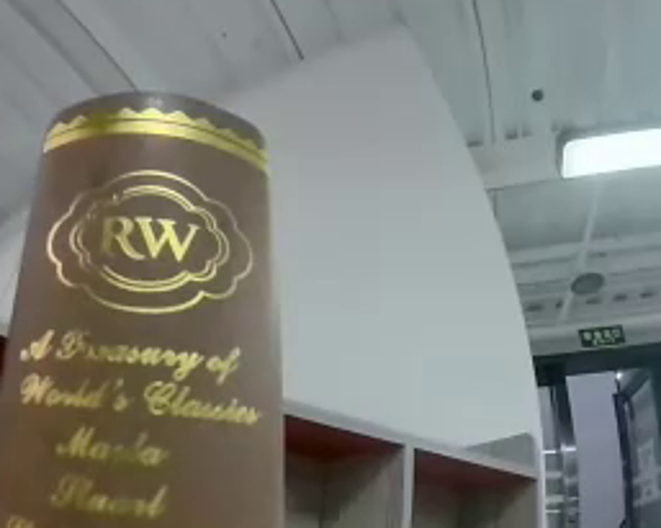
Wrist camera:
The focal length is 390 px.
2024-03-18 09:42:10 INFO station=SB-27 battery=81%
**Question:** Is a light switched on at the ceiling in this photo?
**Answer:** Yes, a bright light is on at the upper right.

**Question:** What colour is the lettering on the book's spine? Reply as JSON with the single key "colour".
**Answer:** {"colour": "gold"}

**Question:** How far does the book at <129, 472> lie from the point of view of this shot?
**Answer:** roughly 5.3cm

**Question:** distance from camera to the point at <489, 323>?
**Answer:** roughly 79.3cm

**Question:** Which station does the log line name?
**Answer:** Station SB-27

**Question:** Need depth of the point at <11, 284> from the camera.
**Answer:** roughly 148.3cm

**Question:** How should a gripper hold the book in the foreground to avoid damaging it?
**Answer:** Grip it gently but firmly across its covers, without scraping the printed spine.

